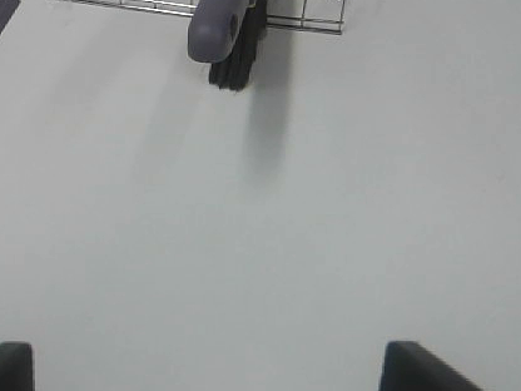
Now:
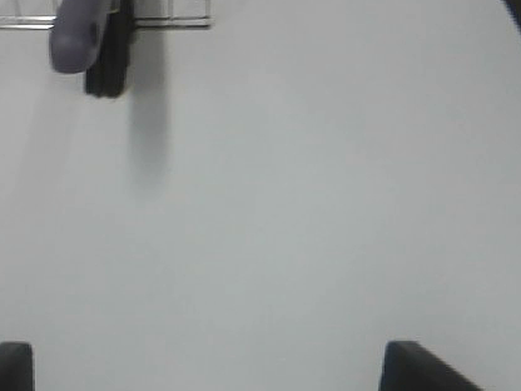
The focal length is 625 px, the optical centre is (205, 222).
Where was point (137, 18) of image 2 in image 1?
[268, 15]
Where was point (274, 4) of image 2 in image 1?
[411, 17]
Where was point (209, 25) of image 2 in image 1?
[341, 31]
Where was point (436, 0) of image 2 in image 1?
out of view
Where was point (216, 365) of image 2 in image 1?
[304, 371]
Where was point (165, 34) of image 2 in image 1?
[296, 34]
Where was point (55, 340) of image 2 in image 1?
[151, 317]
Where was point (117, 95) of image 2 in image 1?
[239, 89]
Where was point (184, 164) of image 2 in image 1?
[297, 166]
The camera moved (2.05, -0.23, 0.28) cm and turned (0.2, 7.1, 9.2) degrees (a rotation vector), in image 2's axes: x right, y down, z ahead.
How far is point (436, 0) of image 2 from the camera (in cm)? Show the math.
Same point in image 1: out of view, so can't triangulate
Depth ≈ 64.4 cm
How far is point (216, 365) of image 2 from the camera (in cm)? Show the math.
Same point in image 1: (304, 371)
Lens distortion: small
Corrected for the turn = (304, 371) rotated by (-0.2, -7.1, -9.2) degrees = (248, 360)
Parallax in x = 248 − 216 = 32 px
Pixels from centre = 248 − 205 = 43 px
Depth = (focal length × move right − pixels from centre × move ahead) / parallax = (625 × 2.05 − 43 × 0.28) / 32 = (1281.25 − 12.04) / 32 = 1269.21 / 32 = 39.7 cm
